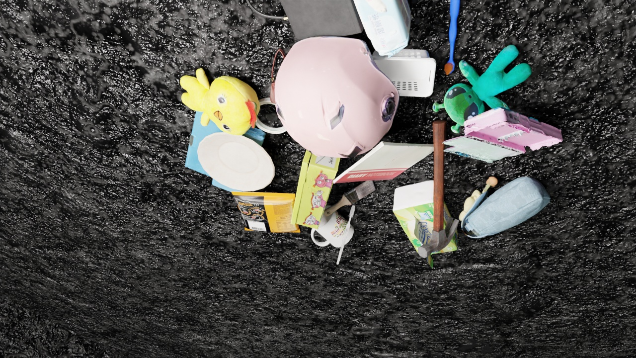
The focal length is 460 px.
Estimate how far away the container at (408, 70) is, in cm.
86.0
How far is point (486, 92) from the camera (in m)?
0.819
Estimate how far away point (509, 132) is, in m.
0.866
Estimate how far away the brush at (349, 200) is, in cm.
113.6
